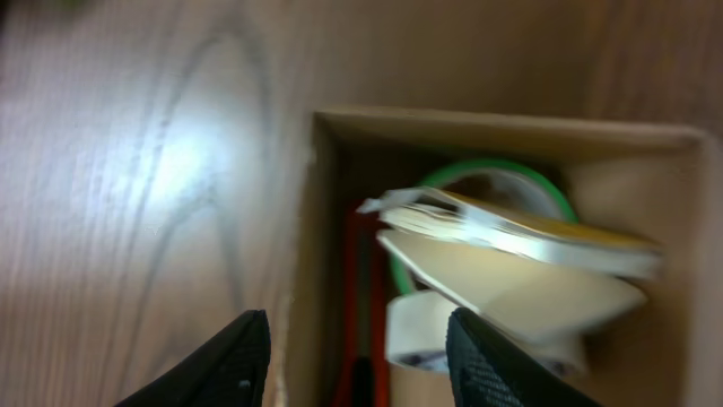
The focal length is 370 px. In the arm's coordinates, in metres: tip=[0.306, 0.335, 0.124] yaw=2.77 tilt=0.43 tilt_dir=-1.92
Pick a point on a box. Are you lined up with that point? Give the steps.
Box: pixel (636, 171)
Going straight down, the gripper lands at: (361, 260)
Offset right in the image ≈ 0.116 m
Offset up in the image ≈ 0.049 m
Image right, in the arm's axes = (cos(yaw), sin(yaw)) = (cos(2.77), sin(2.77)) = (-0.932, 0.363)
Image up, in the arm's axes = (-sin(yaw), cos(yaw)) = (-0.363, -0.932)
Move = offset right × image right + offset up × image up = 0.116 × (-0.932, 0.363) + 0.049 × (-0.363, -0.932) = (-0.126, -0.004) m
Target = tip + move = (0.306, 0.335) + (-0.126, -0.004) = (0.180, 0.331) m
Length of the move = √((-0.126)² + (-0.004)²) = 0.126 m
Lined up (within 0.02 m)? 0.126 ≥ 0.02, so no
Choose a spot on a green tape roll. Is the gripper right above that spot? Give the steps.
Green tape roll: pixel (460, 170)
Going straight down, the gripper lands at: (361, 260)
Offset right in the image ≈ 0.047 m
Offset up in the image ≈ 0.050 m
Image right, in the arm's axes = (cos(yaw), sin(yaw)) = (cos(2.77), sin(2.77)) = (-0.932, 0.363)
Image up, in the arm's axes = (-sin(yaw), cos(yaw)) = (-0.363, -0.932)
Move = offset right × image right + offset up × image up = 0.047 × (-0.932, 0.363) + 0.050 × (-0.363, -0.932) = (-0.062, -0.030) m
Target = tip + move = (0.306, 0.335) + (-0.062, -0.030) = (0.244, 0.305) m
Length of the move = √((-0.062)² + (-0.030)²) = 0.069 m
Lined up (within 0.02 m)? 0.069 ≥ 0.02, so no
